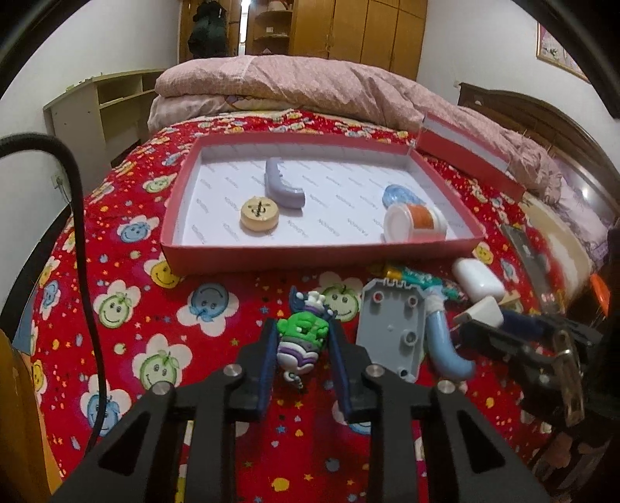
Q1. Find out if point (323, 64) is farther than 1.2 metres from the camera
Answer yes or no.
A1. No.

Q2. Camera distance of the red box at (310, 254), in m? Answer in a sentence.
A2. The range from the camera to the red box at (310, 254) is 0.15 metres.

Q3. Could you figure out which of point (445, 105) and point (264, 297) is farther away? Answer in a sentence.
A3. Between point (445, 105) and point (264, 297), the object deeper in the scene is point (445, 105).

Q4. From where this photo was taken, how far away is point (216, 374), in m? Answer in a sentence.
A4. The range from the camera to point (216, 374) is 0.08 metres.

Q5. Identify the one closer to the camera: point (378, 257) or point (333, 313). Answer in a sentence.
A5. Checking point (378, 257) against point (333, 313), the one with less depth is point (333, 313).

